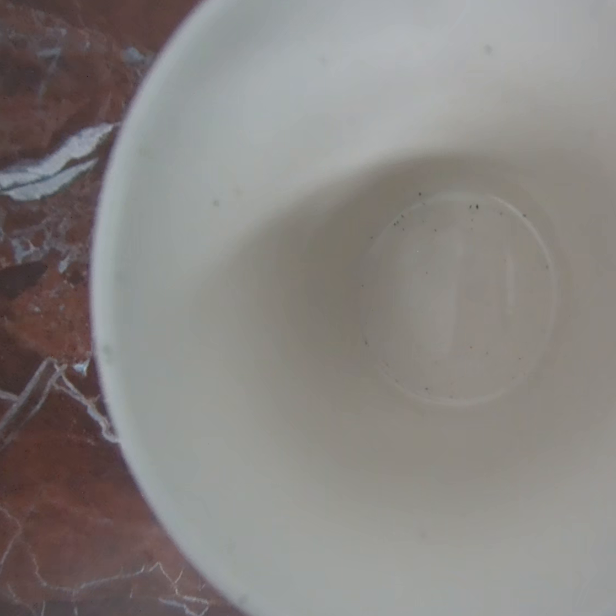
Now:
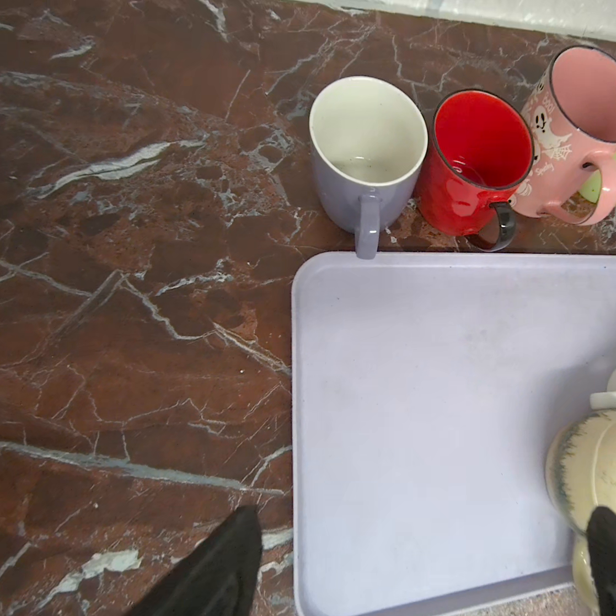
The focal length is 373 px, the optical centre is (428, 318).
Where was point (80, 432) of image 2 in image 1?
[22, 599]
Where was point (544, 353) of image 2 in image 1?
out of view
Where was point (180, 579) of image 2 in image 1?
on the gripper
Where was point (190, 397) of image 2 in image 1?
[160, 561]
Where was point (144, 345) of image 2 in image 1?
[93, 479]
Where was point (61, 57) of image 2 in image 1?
out of view
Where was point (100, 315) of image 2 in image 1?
[32, 431]
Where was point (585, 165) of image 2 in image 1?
out of view
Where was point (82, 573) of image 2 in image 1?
out of view
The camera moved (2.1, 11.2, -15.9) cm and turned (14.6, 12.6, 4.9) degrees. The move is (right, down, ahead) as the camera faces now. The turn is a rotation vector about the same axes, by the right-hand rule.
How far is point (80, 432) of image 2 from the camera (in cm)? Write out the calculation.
Same point in image 1: (22, 599)
Lens distortion: small, but non-square pixels can throw off triangulation
Depth by eye ~ 25.7 cm
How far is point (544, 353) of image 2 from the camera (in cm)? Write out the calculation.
Same point in image 1: out of view, so can't triangulate
Depth by eye ~ 35.8 cm
